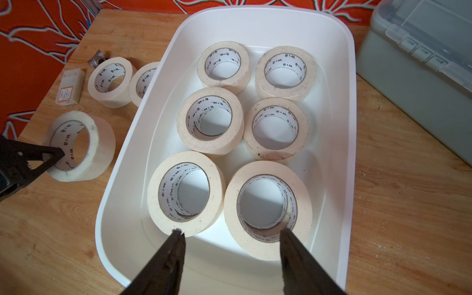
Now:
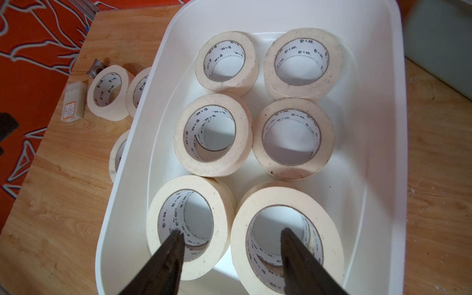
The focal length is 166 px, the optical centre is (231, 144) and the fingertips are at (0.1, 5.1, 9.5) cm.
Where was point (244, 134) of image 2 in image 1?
[239, 120]
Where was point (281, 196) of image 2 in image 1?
[267, 168]
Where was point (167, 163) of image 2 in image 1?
[165, 146]
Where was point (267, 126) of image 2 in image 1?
[256, 119]
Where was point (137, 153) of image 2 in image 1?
[141, 133]
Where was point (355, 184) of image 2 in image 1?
[322, 166]
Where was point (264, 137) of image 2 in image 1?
[253, 127]
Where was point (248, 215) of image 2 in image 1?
[240, 182]
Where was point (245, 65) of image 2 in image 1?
[240, 69]
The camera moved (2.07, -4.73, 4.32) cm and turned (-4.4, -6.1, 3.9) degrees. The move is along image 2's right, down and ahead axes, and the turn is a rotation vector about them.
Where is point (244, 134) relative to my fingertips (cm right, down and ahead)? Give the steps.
Same point in image 1: (239, 120)
Lens distortion: small
With the camera's turn undone = (239, 120) rotated by (4.4, 6.1, -3.9) degrees = (255, 105)
Parallax in y = 105 − 134 = -29 px
Pixels from centre = 105 − 144 = -39 px
Depth = (focal length × move down − pixels from centre × move ahead) ÷ parallax = (166 × (-4.73) − (-39) × 4.32) ÷ (-29) = (-785.18 − (-168.48)) ÷ (-29) = -616.7 ÷ (-29) = 21.3 cm
Right of the camera ≈ 1.7 cm
Down from the camera ≈ -1.1 cm
From the fingertips = (right, down, depth) − fingertips = (1.7, -1.1, 21.3) − (0.1, 5.1, 9.5) = (1.6, -6.2, 11.8) cm
Would the fingertips close on that exact spot? no
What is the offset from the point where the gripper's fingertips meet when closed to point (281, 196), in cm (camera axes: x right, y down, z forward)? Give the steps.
Same point in image 1: (267, 168)
Lens distortion: small
With the camera's turn undone = (267, 168) rotated by (4.4, 6.1, -3.9) degrees = (287, 152)
Parallax in y = 152 − 196 = -44 px
Pixels from centre = 152 − 144 = 8 px
Depth = (focal length × move down − pixels from centre × move ahead) ÷ parallax = (166 × (-4.73) − 8 × 4.32) ÷ (-44) = (-785.18 − 34.56) ÷ (-44) = -819.74 ÷ (-44) = 18.6 cm
Right of the camera ≈ 5.7 cm
Down from the camera ≈ 5.5 cm
From the fingertips = (right, down, depth) − fingertips = (5.7, 5.5, 18.6) − (0.1, 5.1, 9.5) = (5.6, 0.4, 9.1) cm
Would the fingertips close on that exact spot? no
